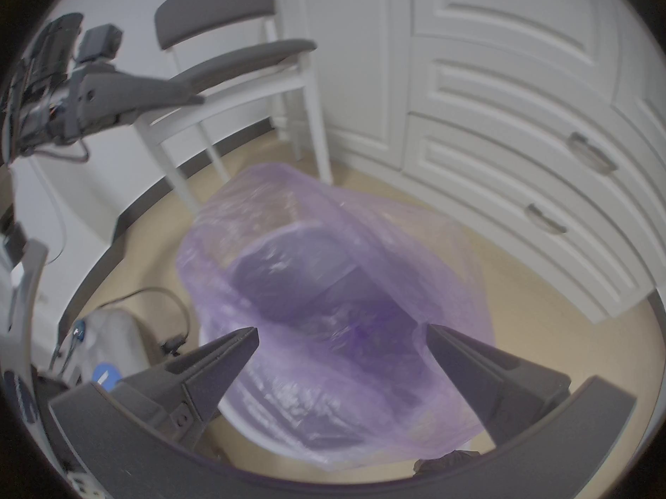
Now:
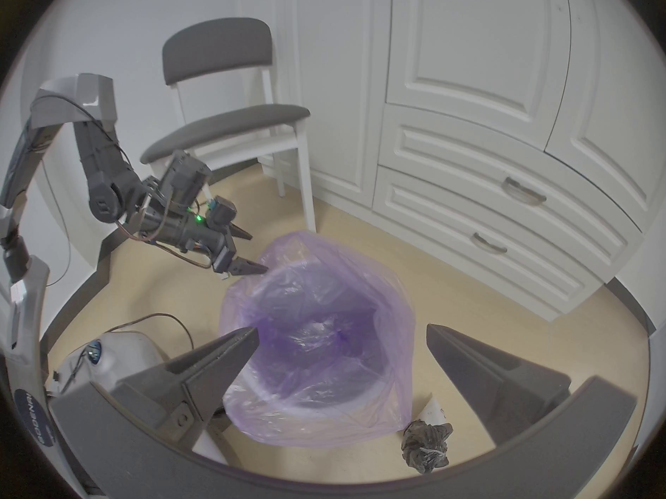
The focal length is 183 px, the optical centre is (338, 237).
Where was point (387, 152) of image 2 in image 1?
[420, 95]
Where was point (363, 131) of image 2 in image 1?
[389, 72]
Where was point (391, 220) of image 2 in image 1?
[425, 184]
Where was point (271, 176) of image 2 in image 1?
[287, 140]
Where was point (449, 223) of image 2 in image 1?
[499, 189]
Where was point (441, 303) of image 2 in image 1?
[481, 290]
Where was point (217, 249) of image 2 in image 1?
moved
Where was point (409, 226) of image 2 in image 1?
[446, 191]
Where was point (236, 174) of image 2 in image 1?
[251, 142]
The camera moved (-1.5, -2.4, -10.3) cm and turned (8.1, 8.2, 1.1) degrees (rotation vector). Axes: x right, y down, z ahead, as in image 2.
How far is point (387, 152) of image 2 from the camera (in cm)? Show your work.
Same point in image 1: (420, 95)
Lens distortion: too large to triangulate
Depth by eye ~ 49.6 cm
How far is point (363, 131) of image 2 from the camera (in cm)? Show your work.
Same point in image 1: (389, 72)
Lens distortion: too large to triangulate
Depth by eye ~ 50.4 cm
